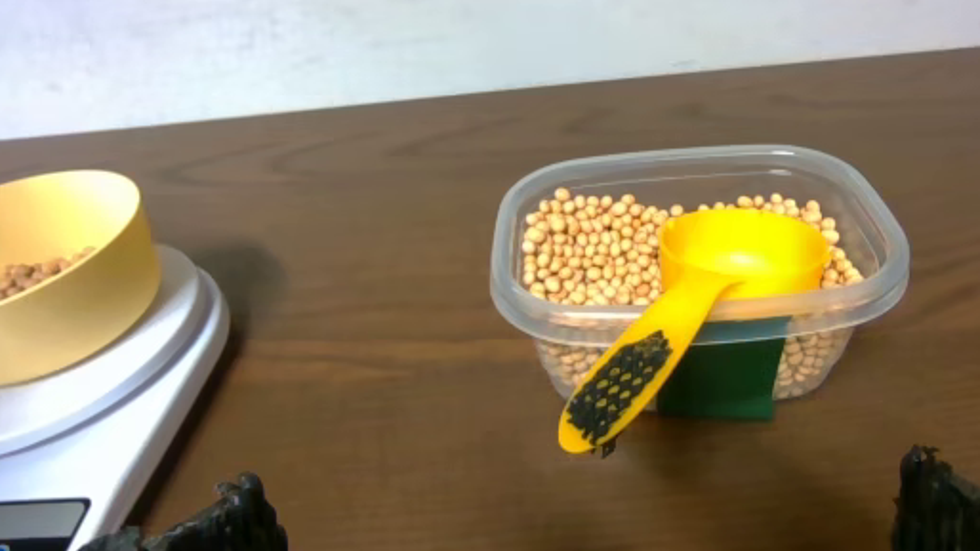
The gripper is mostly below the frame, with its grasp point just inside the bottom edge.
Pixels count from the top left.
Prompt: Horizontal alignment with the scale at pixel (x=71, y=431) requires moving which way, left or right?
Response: Left

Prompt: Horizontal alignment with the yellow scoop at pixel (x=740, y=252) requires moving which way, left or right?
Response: Right

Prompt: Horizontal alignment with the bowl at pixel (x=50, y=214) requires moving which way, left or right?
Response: Left

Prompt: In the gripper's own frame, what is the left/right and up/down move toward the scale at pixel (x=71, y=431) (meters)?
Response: Left: 0.213 meters, then down: 0.082 meters

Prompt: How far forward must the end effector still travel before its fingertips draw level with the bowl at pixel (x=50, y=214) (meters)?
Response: 0.228 meters

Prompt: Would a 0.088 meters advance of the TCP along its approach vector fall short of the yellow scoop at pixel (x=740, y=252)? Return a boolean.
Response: True

